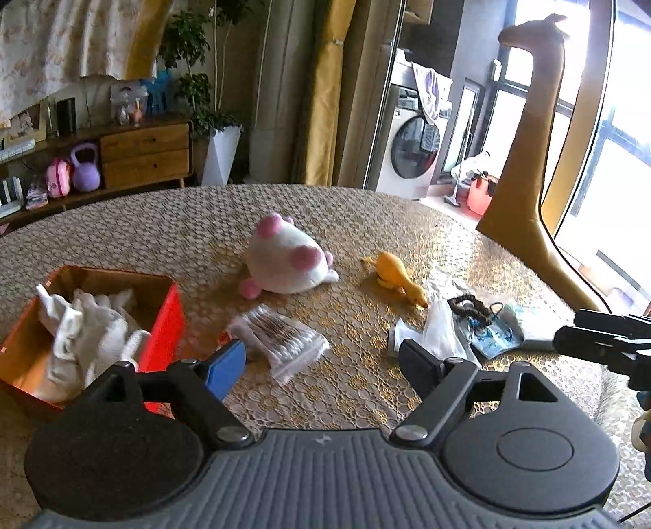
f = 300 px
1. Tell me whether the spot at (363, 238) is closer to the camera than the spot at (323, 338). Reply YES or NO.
NO.
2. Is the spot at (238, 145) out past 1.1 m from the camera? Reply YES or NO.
YES.
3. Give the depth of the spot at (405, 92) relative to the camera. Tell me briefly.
About 1.56 m.
